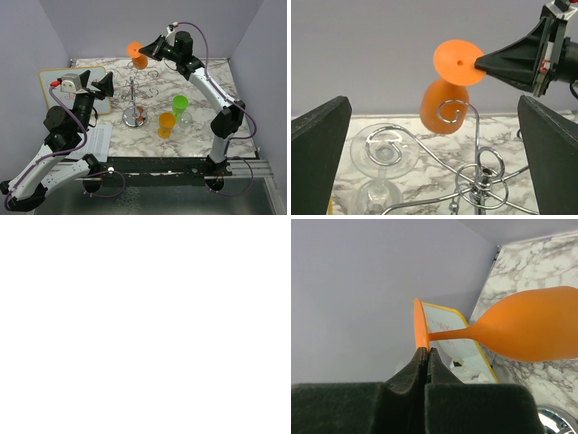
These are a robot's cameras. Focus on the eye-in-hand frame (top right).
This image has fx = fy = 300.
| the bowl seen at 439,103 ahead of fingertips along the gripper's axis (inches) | 6.0 |
